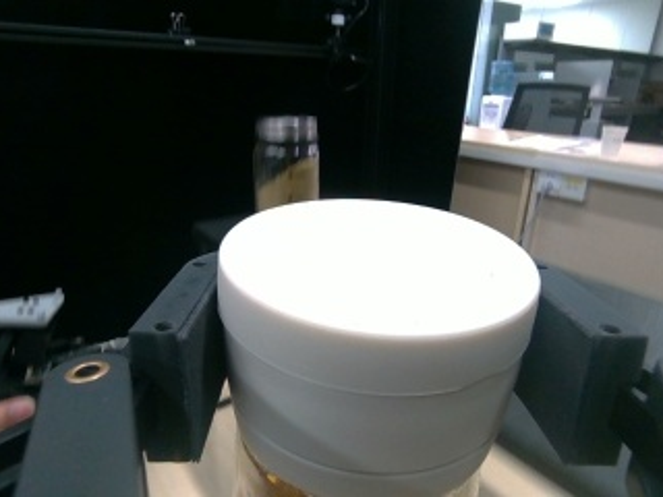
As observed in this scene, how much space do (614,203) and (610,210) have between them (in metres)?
0.021

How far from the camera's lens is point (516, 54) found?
288.0 centimetres

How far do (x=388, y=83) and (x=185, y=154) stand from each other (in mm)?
650

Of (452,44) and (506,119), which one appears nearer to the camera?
(452,44)

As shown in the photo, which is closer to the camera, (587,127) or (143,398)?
(143,398)

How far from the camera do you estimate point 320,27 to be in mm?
1349

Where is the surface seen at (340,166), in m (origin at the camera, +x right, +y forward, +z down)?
(0.031, 1.521, -0.276)

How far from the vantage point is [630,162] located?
4.009 feet

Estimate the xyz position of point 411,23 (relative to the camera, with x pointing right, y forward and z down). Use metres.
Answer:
(0.236, 1.336, -0.667)

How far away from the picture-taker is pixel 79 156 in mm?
1029

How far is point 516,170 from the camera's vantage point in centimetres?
150.3

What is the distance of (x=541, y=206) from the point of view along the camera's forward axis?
145.0 centimetres

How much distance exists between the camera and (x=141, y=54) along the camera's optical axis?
107.6 centimetres

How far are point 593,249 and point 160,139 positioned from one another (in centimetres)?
126.8

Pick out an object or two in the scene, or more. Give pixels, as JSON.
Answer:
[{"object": "white-lidded jar", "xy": [378, 311]}]

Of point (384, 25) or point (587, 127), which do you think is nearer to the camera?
point (384, 25)

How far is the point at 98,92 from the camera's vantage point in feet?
3.376

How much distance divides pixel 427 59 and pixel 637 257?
82.2cm
